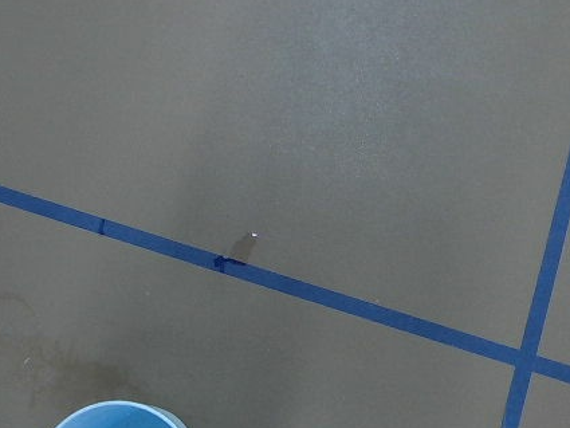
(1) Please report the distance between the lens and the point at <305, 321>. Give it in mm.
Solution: 369 millimeters.
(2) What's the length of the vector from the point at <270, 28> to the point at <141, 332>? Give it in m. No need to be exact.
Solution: 0.21 meters.
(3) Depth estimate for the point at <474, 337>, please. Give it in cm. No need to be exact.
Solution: 37 centimeters.
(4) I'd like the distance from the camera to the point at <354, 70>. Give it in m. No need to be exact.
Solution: 0.40 meters.
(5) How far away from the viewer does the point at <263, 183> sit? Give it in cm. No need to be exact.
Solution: 39 centimeters.
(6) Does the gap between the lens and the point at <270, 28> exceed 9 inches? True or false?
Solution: True.
